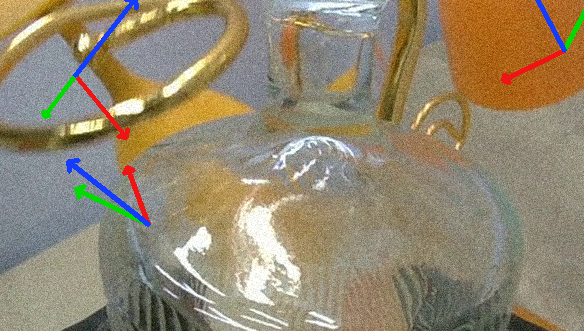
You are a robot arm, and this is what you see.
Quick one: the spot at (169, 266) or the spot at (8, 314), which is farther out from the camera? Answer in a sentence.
The spot at (8, 314) is further.

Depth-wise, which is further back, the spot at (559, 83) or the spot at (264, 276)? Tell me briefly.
Probably the spot at (559, 83).

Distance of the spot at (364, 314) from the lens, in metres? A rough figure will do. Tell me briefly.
0.07 m or so.

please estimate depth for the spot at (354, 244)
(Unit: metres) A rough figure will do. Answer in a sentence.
The depth is 0.07 m.

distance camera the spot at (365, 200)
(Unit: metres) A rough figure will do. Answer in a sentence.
It's roughly 0.07 m from the lens.

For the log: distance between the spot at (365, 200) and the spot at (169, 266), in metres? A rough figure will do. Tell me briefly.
Best guess: 0.03 m.

